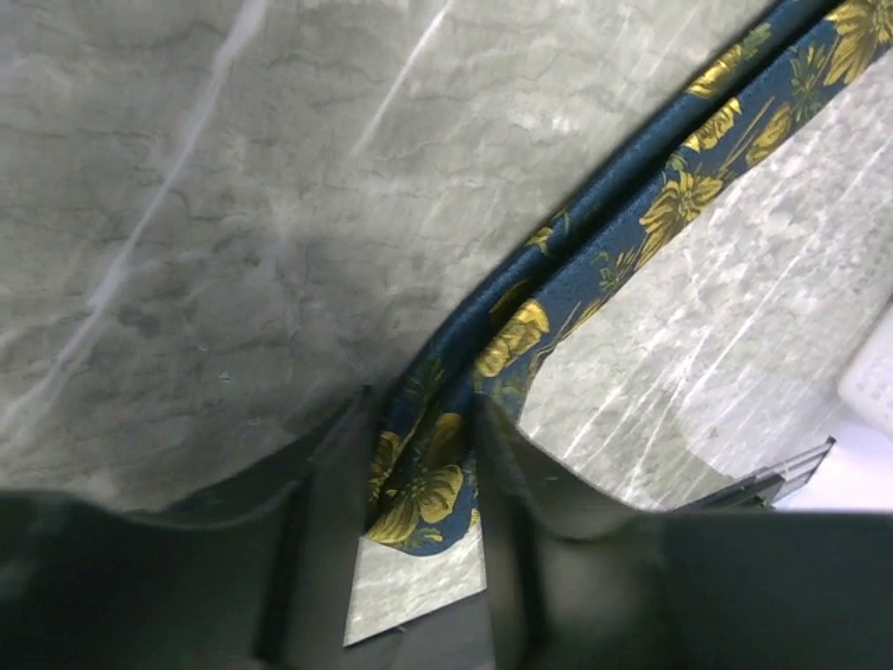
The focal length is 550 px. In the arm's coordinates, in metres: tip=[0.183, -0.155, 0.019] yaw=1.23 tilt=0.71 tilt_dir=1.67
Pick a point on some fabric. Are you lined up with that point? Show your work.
Fabric: at (758, 94)
Where the gripper would land if lowered straight down: (407, 388)
Error right in the image ≈ 0.125 m
Error up in the image ≈ 0.068 m
Image right, in the arm's axes = (cos(yaw), sin(yaw)) = (cos(1.23), sin(1.23)) = (0.334, 0.942)
Image up, in the arm's axes = (-sin(yaw), cos(yaw)) = (-0.942, 0.334)
Move = error right · image right + error up · image up = 0.125 · (0.334, 0.942) + 0.068 · (-0.942, 0.334) = (-0.022, 0.140) m
Target = tip + move = (0.183, -0.155) + (-0.022, 0.140) = (0.161, -0.015) m
Distance to move = √((-0.022)² + 0.140²) = 0.142 m
Lined up (within 0.02 m)? 0.142 ≥ 0.02, so no
